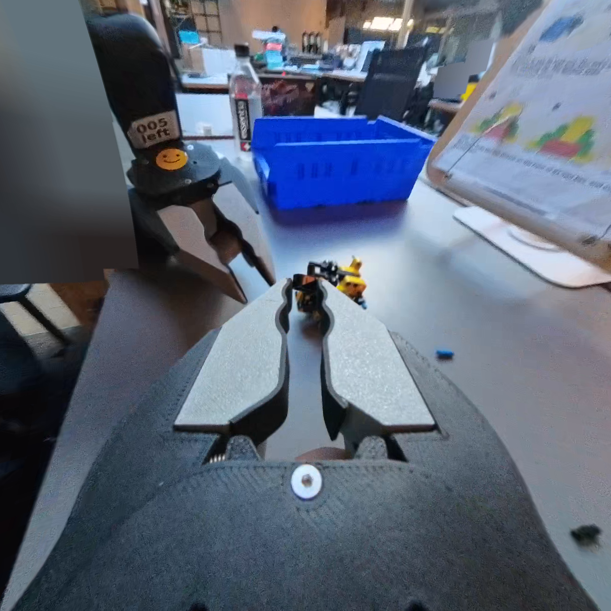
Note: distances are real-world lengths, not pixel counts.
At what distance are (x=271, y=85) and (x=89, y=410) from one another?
942mm

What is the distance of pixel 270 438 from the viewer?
0.18 meters

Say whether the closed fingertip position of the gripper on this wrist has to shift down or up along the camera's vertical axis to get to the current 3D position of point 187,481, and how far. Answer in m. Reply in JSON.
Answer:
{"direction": "down", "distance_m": 0.048}

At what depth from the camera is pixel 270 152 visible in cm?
55.8

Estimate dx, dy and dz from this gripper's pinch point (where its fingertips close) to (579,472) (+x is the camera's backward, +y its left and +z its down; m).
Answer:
(-0.024, -0.189, 0.129)

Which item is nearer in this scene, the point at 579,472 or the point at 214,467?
the point at 214,467

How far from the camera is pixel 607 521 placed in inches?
6.22

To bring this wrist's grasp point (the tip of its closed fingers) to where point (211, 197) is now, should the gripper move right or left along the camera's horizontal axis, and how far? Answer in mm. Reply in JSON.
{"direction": "left", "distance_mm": 85}

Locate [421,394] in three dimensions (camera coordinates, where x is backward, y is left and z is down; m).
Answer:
(-0.072, -0.033, 0.025)

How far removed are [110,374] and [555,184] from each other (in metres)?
0.50

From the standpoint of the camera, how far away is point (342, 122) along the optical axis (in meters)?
0.56

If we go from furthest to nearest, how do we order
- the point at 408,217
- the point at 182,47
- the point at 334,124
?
the point at 182,47
the point at 334,124
the point at 408,217

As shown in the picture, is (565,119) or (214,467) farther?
(565,119)

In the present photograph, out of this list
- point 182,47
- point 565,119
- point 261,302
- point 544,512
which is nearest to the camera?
point 261,302

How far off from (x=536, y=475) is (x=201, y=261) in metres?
0.28

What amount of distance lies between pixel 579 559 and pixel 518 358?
14.4cm

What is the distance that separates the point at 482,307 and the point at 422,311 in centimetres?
7.3

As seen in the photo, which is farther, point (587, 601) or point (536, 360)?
point (536, 360)

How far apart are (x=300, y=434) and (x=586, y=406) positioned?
9.36 inches

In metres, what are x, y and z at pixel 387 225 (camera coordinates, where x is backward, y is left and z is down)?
(-0.428, -0.136, -0.134)

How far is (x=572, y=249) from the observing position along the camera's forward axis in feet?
0.90

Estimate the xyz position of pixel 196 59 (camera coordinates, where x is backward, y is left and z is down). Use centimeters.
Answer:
(-325.5, 138.4, -312.6)

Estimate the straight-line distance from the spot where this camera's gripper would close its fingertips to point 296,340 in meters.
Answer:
0.11

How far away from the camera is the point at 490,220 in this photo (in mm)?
447

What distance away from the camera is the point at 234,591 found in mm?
38

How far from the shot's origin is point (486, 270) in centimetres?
34.7

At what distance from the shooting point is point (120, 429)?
62 mm
